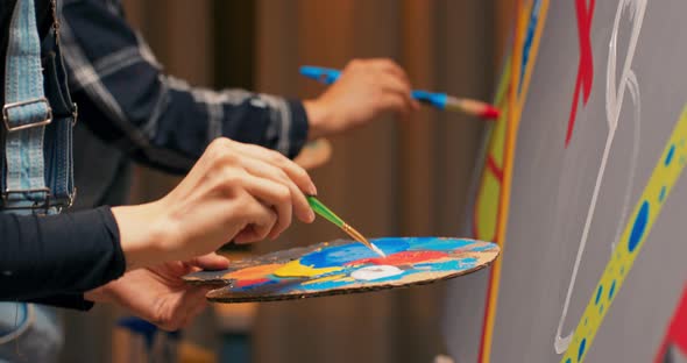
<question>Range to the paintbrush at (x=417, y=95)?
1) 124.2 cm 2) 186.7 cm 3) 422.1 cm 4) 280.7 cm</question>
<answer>2</answer>
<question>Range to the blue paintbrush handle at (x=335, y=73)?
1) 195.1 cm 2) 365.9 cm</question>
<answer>1</answer>
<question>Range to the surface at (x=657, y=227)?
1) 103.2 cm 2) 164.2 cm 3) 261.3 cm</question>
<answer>1</answer>
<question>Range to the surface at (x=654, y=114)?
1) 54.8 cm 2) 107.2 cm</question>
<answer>2</answer>
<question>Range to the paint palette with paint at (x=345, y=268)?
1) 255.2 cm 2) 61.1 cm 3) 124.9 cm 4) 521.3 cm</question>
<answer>3</answer>
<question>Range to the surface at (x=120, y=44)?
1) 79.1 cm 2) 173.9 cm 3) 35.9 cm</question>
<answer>2</answer>
